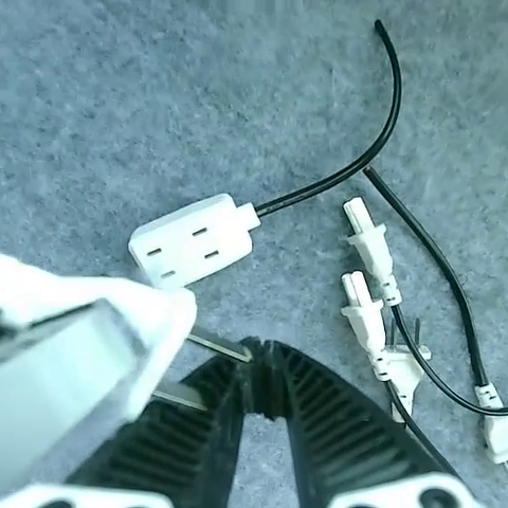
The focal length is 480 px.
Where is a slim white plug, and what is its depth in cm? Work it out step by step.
Location: (368, 242)
Edge pixels: (347, 202), (396, 282)
Apparent size = √((396 - 347)² + (282 - 202)²) = 94 px
Real size ≈ 4.5 cm
Distance = focal length · real size / apparent size = 480 · 4.5 / 94 = 23.0 cm
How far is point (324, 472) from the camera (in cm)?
8.2
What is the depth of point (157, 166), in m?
0.233
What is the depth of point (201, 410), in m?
0.096
